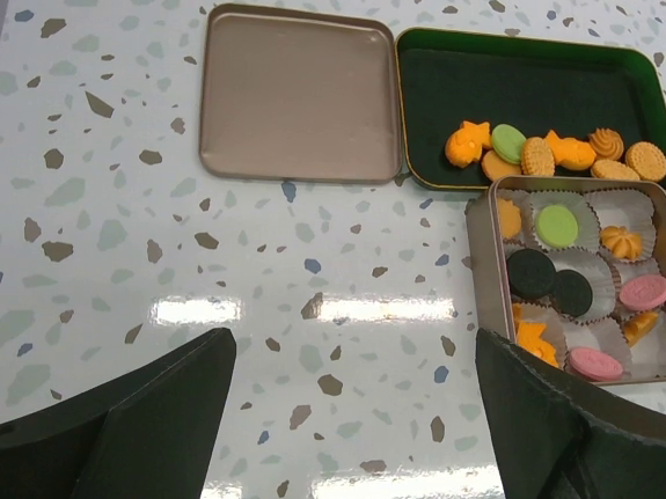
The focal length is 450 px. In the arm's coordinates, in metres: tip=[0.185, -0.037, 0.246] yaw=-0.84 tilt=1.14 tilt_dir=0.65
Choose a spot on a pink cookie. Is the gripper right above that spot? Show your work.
Pink cookie: pixel (646, 292)
Where the gripper would land: (312, 373)
Error right in the picture: about 0.307 m
Error up in the picture: about 0.076 m
Picture right, in the arm's axes = (cos(yaw), sin(yaw)) = (cos(-0.84), sin(-0.84)) = (0.667, -0.745)
Picture up, in the arm's axes = (-sin(yaw), cos(yaw)) = (0.745, 0.667)
Move = error right * picture right + error up * picture up = 0.307 * (0.667, -0.745) + 0.076 * (0.745, 0.667) = (0.261, -0.178) m
New position = tip + move = (0.185, -0.037) + (0.261, -0.178) = (0.446, -0.215) m
Length of the move = sqrt(0.261^2 + (-0.178)^2) = 0.316 m
Lined up (within 0.02 m)? 0.316 >= 0.02, so no
